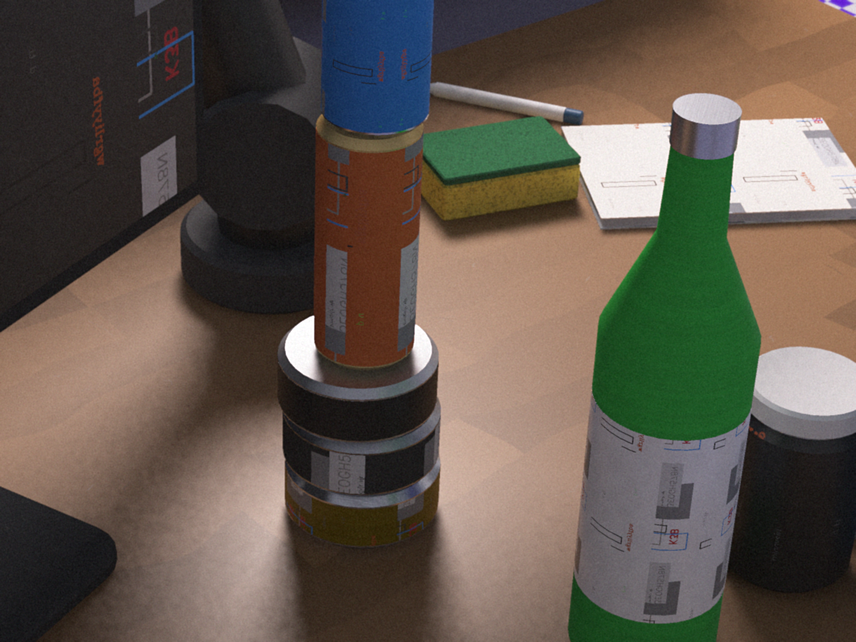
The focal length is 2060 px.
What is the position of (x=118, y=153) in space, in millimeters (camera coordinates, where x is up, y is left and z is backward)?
(90, 167, -1114)

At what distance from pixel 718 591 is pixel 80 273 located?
0.381 metres

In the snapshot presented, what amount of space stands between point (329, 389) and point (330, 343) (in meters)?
0.024

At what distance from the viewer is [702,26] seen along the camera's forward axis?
170.4cm

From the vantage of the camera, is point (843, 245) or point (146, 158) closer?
point (146, 158)

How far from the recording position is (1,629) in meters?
1.031

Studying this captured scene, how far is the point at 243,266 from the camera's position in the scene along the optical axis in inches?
50.68

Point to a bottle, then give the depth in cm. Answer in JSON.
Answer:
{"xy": [669, 408], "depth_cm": 94.1}

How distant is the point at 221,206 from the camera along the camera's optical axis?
127.2 centimetres

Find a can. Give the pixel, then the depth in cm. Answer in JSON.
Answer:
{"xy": [355, 393], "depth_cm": 105.3}

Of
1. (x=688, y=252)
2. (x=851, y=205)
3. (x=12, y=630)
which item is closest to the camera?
(x=688, y=252)

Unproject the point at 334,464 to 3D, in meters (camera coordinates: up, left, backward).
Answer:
(-0.075, 0.049, -1.079)

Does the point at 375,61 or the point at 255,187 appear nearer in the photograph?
the point at 375,61

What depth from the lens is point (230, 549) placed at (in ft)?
3.630

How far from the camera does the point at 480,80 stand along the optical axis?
160.0 cm

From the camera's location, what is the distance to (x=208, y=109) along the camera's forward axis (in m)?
1.262

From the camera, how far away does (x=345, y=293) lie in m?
1.040

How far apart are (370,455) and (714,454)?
0.199 meters

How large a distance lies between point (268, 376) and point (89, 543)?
0.639 ft
